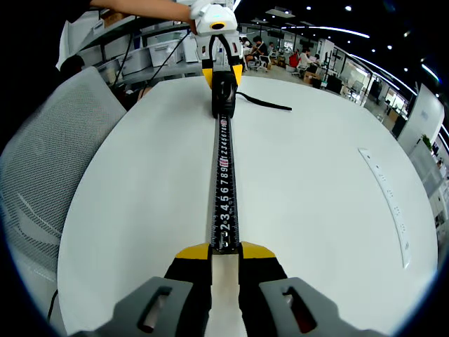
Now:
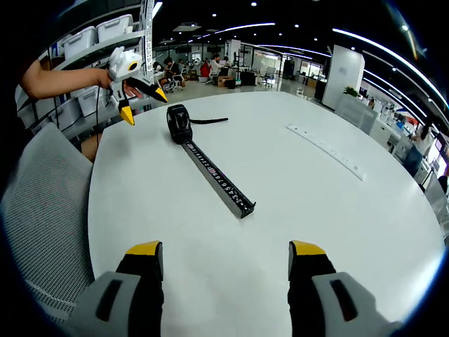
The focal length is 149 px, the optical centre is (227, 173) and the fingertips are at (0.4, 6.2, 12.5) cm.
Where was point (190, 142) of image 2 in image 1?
[227, 118]
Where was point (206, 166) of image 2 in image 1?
[221, 154]
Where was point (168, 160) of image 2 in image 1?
[190, 131]
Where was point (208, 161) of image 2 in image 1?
[229, 149]
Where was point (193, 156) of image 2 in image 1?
[217, 135]
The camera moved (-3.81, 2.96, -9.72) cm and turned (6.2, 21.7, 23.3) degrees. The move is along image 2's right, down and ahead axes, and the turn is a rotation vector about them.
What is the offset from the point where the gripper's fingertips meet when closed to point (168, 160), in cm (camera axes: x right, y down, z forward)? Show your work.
Match in image 1: (190, 131)
Lens distortion: small
Corrected for the turn = (190, 131) rotated by (-6.2, -21.7, -23.3) degrees = (109, 175)
Disparity in x = 109 - 168 = -59 px
Pixels from centre = 109 - 227 = -118 px
Depth = (focal length * move right - pixels from centre * move ahead) / disparity = (149 * (-3.81) - (-118) * (-9.72)) / (-59) = (-567.69 - 1146.96) / (-59) = -1714.65 / (-59) = 29.1 cm
Right of the camera ≈ -12.2 cm
Down from the camera ≈ -2.8 cm
From the fingertips = (right, down, depth) - fingertips = (-12.2, -2.8, 29.1) - (0.4, 6.2, 12.5) = (-12.6, -9.0, 16.6) cm
Between the fingers? no
